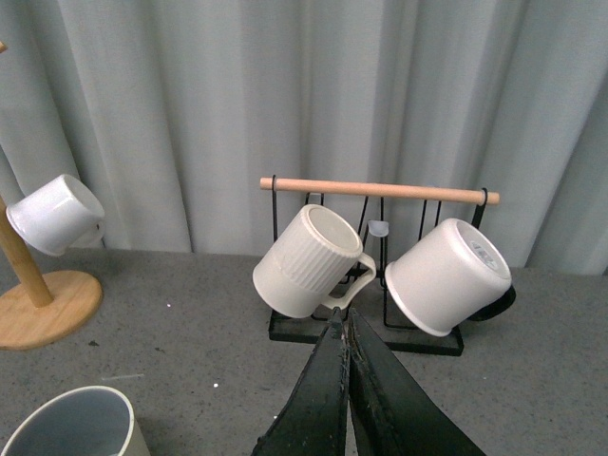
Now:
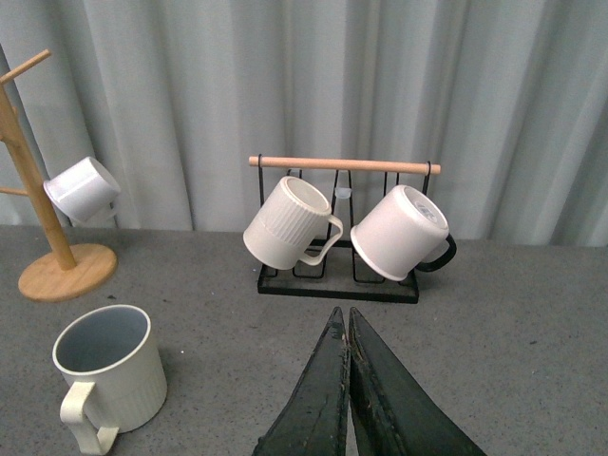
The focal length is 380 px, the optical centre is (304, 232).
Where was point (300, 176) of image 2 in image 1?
[322, 200]
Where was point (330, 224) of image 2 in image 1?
[359, 263]
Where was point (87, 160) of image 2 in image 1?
[62, 179]
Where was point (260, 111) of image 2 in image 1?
[273, 118]
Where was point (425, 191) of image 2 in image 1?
[477, 224]
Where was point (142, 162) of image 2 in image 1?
[131, 176]
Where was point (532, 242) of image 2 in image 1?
[585, 271]
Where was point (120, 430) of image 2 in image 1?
out of view
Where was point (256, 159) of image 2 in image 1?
[269, 181]
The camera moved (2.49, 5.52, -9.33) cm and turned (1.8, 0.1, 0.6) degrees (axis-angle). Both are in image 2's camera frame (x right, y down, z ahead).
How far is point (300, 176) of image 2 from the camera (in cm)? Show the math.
Same point in image 1: (322, 200)
Lens distortion: small
Without the rotation = (322, 200) rotated by (-1.8, -0.1, -0.6) degrees = (321, 212)
Parallax in y = 212 - 176 = 36 px
Pixels from centre = 212 - 232 = -20 px
Depth = (focal length * move down - pixels from centre * move ahead) / parallax = (380 * 5.52 - (-20) * (-9.33)) / 36 = (2097.6 - 186.6) / 36 = 1911 / 36 = 53.1 cm
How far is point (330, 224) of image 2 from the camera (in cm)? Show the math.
Same point in image 1: (359, 263)
Lens distortion: small
Without the rotation = (359, 263) rotated by (-1.8, -0.1, -0.6) degrees = (359, 274)
Parallax in y = 274 - 224 = 50 px
Pixels from centre = 274 - 232 = 42 px
Depth = (focal length * move down - pixels from centre * move ahead) / parallax = (380 * 5.52 - 42 * (-9.33)) / 50 = (2097.6 - (-391.86)) / 50 = 2489.46 / 50 = 49.8 cm
